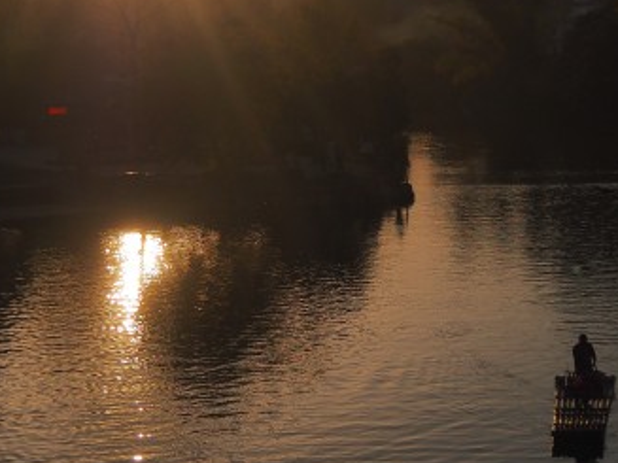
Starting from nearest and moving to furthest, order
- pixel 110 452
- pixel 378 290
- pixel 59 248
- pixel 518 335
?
pixel 110 452 < pixel 518 335 < pixel 378 290 < pixel 59 248

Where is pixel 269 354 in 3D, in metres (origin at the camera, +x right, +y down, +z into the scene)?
(-1.29, 4.06, 51.64)

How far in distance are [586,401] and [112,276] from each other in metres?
33.1

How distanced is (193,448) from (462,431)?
22.9 feet

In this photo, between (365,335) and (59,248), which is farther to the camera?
(59,248)

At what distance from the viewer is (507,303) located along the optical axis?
60.3 m

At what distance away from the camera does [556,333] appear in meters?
53.7

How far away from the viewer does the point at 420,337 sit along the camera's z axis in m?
53.8

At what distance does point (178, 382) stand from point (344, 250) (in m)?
30.9

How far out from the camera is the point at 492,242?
78.7 metres

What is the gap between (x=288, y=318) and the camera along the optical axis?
192ft

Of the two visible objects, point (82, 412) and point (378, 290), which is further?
point (378, 290)

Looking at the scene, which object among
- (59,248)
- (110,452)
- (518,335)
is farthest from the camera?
(59,248)

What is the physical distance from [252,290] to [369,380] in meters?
18.9

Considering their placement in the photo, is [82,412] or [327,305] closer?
[82,412]

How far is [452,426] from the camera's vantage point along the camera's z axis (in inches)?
1626

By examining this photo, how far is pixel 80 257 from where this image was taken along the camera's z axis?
246ft

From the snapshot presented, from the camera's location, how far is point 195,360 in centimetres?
5124

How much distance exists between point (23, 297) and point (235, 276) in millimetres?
9782

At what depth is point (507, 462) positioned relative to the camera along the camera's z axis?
123ft

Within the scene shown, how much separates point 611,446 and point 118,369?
17522mm

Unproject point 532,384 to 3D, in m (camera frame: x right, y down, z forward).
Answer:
(6.67, 4.59, 46.06)

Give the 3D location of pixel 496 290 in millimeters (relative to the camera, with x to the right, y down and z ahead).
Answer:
(7748, 2440, 63704)
